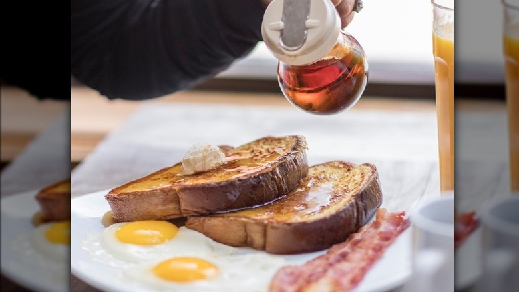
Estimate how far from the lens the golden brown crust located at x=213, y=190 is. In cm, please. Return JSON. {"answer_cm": 67.8}
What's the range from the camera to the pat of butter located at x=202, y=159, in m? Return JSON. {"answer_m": 0.704}
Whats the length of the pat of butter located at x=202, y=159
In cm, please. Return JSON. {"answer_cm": 3.1}
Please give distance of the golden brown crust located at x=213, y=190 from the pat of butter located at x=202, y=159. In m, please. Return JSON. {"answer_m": 0.034}
